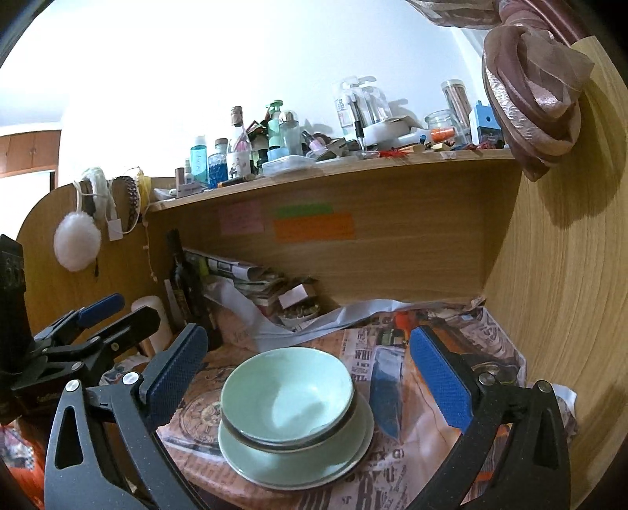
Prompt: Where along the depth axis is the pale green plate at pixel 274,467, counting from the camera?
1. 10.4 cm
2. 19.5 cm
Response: 2. 19.5 cm

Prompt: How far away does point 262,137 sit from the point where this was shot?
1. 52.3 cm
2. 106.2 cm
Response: 1. 52.3 cm

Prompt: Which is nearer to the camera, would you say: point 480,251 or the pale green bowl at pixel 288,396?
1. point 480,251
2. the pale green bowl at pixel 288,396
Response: 2. the pale green bowl at pixel 288,396

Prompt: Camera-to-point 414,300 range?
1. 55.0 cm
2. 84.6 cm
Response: 1. 55.0 cm

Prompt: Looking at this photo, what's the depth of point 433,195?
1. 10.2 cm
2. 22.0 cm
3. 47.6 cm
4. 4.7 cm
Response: 3. 47.6 cm

